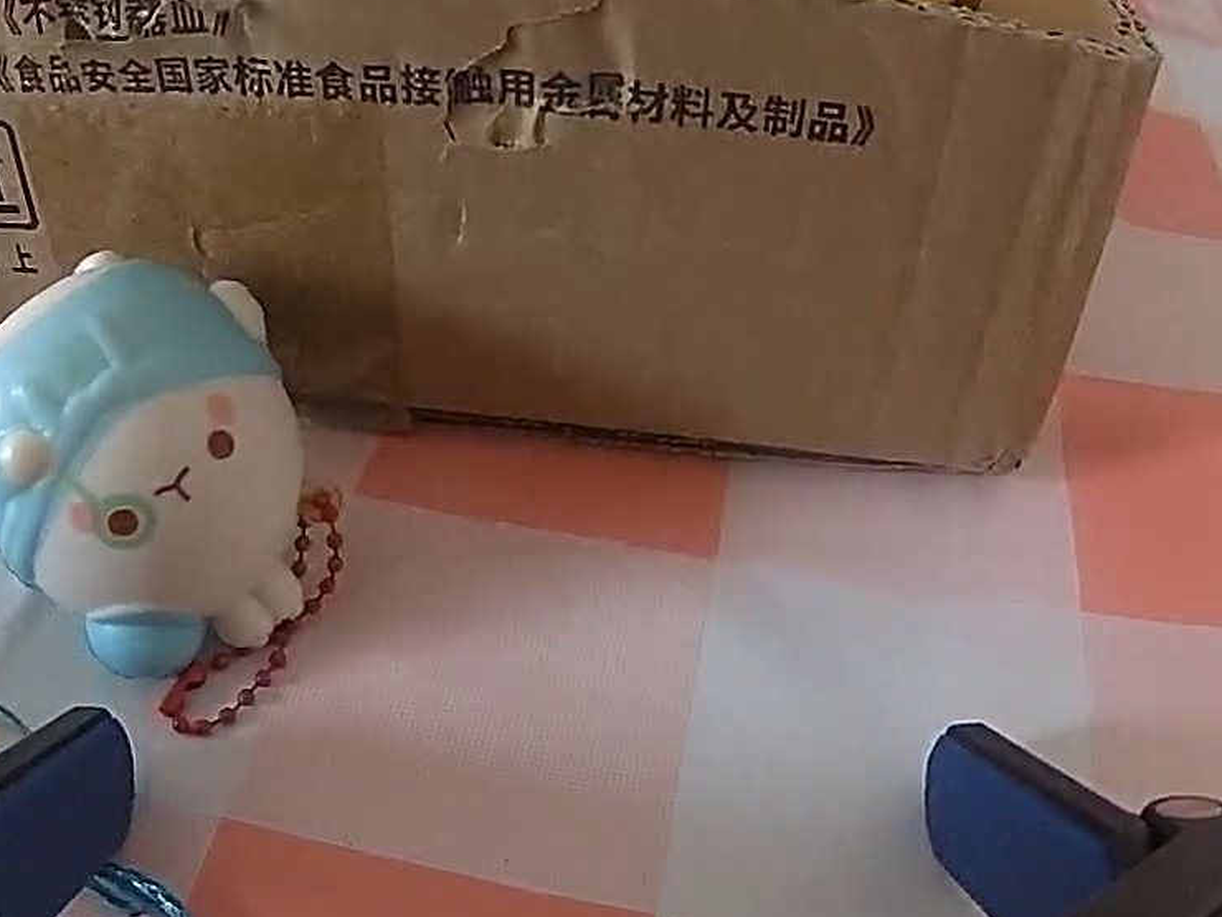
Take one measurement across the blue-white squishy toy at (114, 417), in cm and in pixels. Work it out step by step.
Actual size ≈ 5.2 cm
Opposite edges: (68, 277), (193, 658)
Size in the image = √((193 - 68)² + (658 - 277)²) = 401 px
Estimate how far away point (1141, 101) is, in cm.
13.7
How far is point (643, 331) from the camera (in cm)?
17.4
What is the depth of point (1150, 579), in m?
0.174
